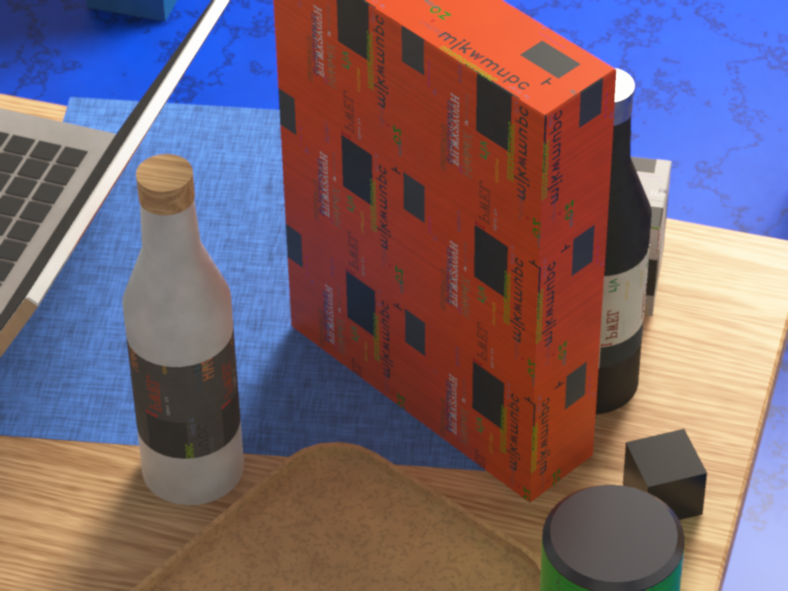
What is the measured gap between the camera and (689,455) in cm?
148.2

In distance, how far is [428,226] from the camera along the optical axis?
1.43 metres

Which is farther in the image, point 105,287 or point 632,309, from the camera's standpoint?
point 105,287

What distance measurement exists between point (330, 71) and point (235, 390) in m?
0.19

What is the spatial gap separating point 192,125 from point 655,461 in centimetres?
44.6

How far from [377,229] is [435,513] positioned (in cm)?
16.8

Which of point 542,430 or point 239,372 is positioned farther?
point 239,372

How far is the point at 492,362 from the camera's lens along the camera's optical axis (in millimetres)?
1456

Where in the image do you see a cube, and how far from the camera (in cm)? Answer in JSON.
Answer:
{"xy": [667, 471], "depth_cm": 147.3}

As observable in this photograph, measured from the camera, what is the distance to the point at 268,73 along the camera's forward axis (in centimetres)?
300.4

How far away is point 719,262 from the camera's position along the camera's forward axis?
5.410 ft

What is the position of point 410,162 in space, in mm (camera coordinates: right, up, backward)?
(9, 72, -1414)

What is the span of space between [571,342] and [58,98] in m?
1.63

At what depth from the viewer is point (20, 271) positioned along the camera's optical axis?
1.63 m

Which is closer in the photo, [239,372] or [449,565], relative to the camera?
[449,565]

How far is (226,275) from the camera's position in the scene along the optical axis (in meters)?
1.65

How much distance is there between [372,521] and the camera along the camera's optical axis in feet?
4.89

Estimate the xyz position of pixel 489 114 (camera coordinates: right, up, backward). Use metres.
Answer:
(0.049, 0.093, -1.334)
